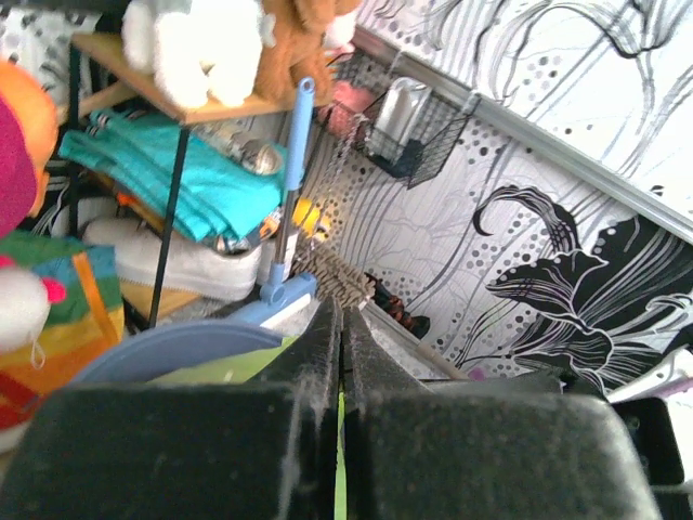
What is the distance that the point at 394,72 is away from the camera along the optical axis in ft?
2.557

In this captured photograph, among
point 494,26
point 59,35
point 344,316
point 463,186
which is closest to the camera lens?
point 344,316

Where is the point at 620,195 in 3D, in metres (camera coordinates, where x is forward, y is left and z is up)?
(0.665, -0.439, 0.114)

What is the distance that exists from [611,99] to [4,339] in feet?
2.933

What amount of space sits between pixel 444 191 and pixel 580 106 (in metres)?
0.273

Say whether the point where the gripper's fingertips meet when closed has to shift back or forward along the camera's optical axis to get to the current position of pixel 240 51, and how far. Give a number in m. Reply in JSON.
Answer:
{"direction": "forward", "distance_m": 0.338}

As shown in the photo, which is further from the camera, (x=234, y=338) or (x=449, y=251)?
(x=449, y=251)

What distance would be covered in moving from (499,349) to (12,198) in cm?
86.1

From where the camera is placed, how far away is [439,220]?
0.871 metres

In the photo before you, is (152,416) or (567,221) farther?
(567,221)

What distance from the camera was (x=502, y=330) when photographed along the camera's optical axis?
87.3 cm

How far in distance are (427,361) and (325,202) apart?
17.46 inches

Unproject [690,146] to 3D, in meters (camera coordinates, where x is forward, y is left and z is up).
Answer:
(0.598, -0.495, 0.173)

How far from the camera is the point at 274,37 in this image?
1.655 feet

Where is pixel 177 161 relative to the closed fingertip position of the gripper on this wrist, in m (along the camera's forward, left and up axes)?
(0.331, 0.193, 0.136)

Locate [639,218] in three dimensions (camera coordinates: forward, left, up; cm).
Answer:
(66.5, -46.9, 7.8)

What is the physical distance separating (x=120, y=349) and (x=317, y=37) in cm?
47.3

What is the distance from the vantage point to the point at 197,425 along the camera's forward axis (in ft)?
0.107

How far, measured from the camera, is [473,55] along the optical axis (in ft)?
2.365

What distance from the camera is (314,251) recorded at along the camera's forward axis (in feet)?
2.939

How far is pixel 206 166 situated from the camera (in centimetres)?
58.0

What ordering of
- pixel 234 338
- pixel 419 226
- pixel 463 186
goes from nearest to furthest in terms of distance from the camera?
pixel 234 338 → pixel 463 186 → pixel 419 226

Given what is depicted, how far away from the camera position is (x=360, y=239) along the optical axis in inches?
39.64

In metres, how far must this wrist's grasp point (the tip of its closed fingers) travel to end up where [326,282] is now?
0.722

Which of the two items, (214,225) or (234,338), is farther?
(214,225)

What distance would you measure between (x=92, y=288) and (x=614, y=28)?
0.858 m

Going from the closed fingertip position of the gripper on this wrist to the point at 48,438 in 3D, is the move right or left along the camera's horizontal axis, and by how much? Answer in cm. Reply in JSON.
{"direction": "left", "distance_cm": 2.1}
